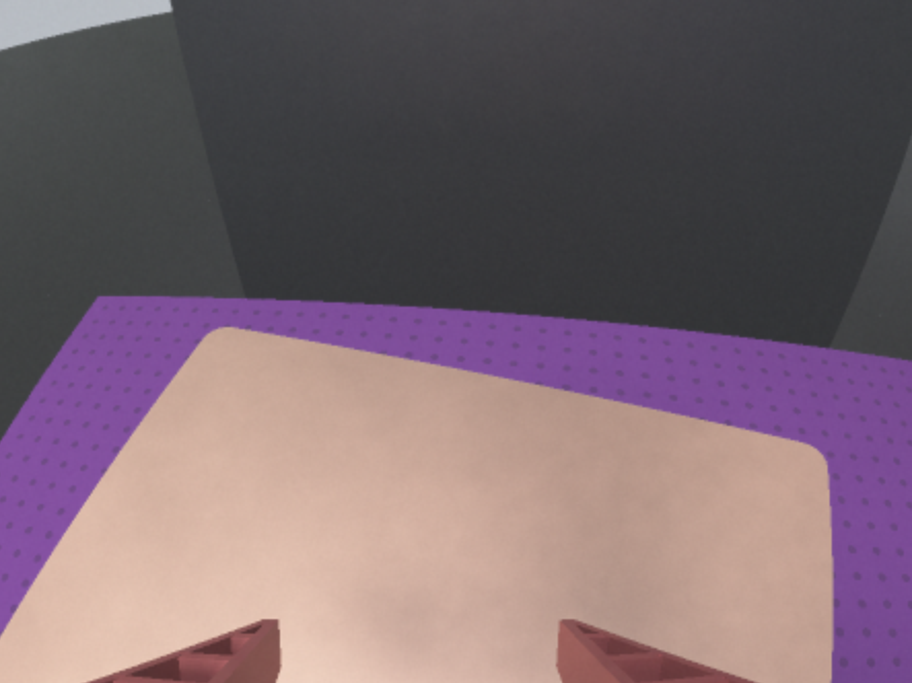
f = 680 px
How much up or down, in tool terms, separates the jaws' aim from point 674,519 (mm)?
4 millimetres up
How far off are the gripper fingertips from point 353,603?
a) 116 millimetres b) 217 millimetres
a
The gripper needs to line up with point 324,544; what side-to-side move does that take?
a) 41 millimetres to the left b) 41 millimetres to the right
a
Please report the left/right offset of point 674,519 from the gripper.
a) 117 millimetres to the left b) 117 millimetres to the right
b
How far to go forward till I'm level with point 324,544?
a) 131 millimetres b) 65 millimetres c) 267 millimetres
a
